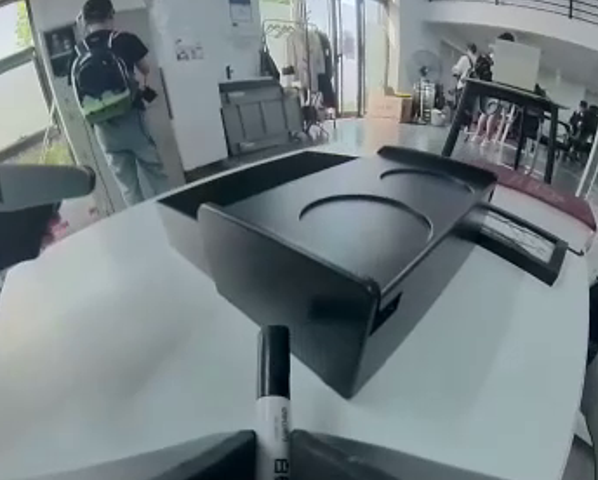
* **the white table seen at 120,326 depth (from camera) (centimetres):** 18
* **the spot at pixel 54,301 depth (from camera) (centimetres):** 22
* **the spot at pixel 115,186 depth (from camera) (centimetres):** 215
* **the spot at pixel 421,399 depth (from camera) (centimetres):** 13
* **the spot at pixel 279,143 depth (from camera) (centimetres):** 321
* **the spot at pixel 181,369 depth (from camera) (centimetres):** 15
